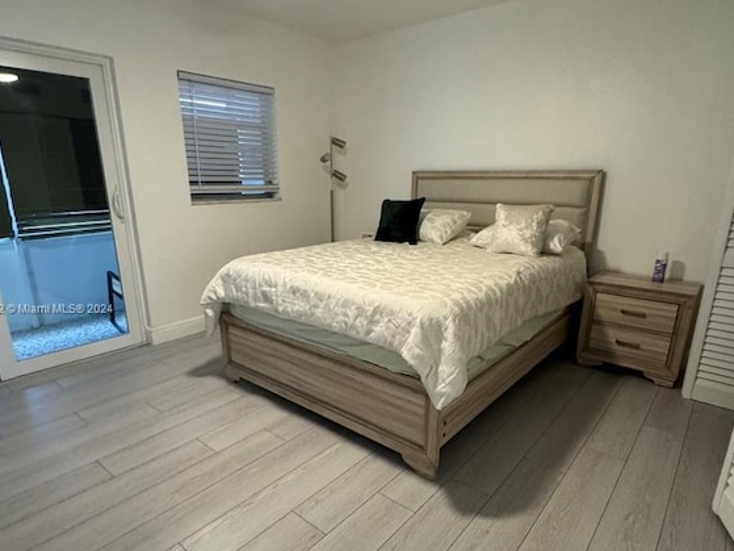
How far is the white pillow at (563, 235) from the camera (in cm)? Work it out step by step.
Edges: (545, 237), (580, 237)
Actual size ≈ 24.1 cm
Size in pixels = 580 - 545 = 35 px
Focal length ≈ 440 px
Distance from the camera = focal length × actual size / size in pixels = 440 × 24.1 / 35 = 303.0 cm
